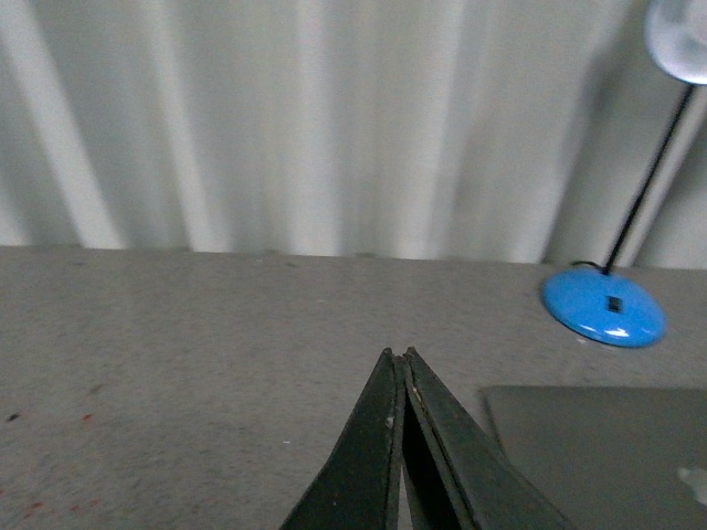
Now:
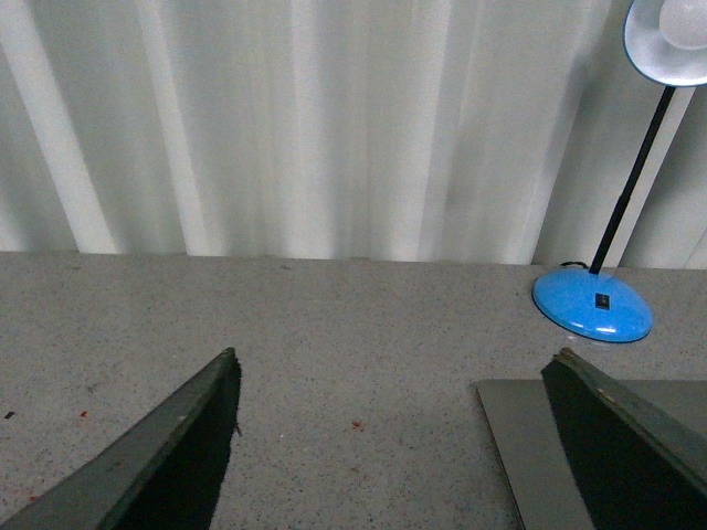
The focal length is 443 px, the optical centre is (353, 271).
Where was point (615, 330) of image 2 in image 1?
[627, 334]
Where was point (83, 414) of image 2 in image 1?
[86, 417]
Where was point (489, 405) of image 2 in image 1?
[498, 412]
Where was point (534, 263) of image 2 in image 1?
[544, 262]
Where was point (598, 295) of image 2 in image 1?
[609, 297]
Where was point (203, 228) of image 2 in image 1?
[208, 224]
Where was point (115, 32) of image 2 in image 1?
[117, 24]
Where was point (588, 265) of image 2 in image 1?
[599, 265]
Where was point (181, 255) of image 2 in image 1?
[185, 251]
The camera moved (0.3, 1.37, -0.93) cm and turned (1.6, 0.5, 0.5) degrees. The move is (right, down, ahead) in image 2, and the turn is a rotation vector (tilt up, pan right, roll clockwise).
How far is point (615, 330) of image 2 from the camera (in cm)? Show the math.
In image 1: (627, 334)
Lens distortion: small
With the camera's turn undone = (627, 334) rotated by (-1.6, -0.5, -0.5) degrees = (623, 344)
Disparity in y = 344 − 330 = 14 px
Pixels from centre = 344 − 271 = 73 px
Depth = (focal length × move down − pixels from centre × move ahead) ÷ disparity = (443 × 1.37 − 73 × (-0.93)) ÷ 14 = (606.91 − (-67.89)) ÷ 14 = 674.8 ÷ 14 = 48.2 cm
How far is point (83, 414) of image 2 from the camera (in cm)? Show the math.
In image 1: (86, 417)
Lens distortion: small
With the camera's turn undone = (86, 417) rotated by (-1.6, -0.5, -0.5) degrees = (79, 434)
Disparity in y = 434 − 414 = 20 px
Pixels from centre = 434 − 271 = 163 px
Depth = (focal length × move down − pixels from centre × move ahead) ÷ disparity = (443 × 1.37 − 163 × (-0.93)) ÷ 20 = (606.91 − (-151.59)) ÷ 20 = 758.5 ÷ 20 = 37.9 cm
